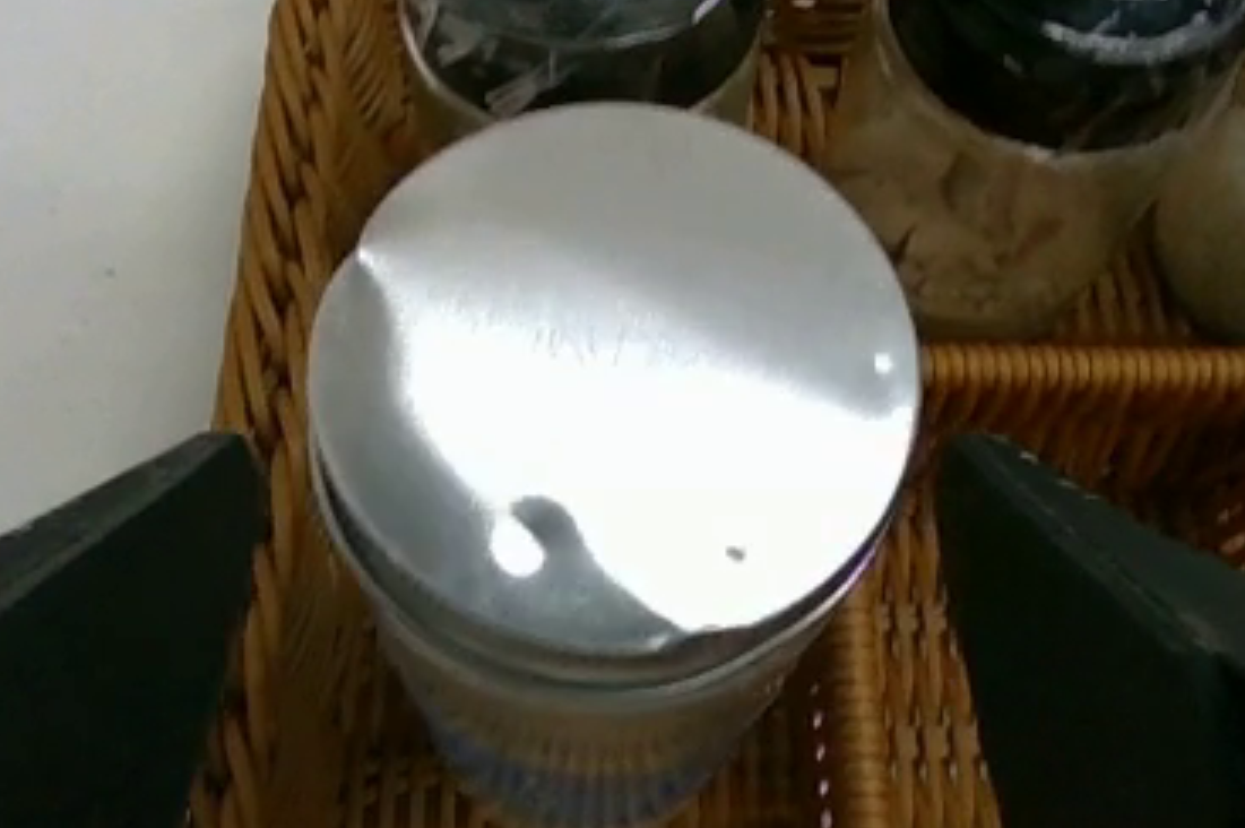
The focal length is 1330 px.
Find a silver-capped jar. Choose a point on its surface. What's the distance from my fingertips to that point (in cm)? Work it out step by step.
Where the fingertips would meet: pixel (591, 465), depth ≈ 14.9 cm
Silver-capped jar: pixel (608, 453), depth ≈ 11.9 cm
Ahead = object depth - fingertip depth = 11.9 - 14.9 = -3.0 cm
Right of the fingertips ≈ 0.3 cm
Down from the fingertips ≈ -0.4 cm
Straight-line distance = √(ahead² + right² + down²) = √((-3.0)² + 0.3² + (-0.4)²) = 3.0 cm
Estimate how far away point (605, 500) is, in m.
0.117
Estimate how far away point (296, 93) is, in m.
0.253
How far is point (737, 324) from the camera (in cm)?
12.6
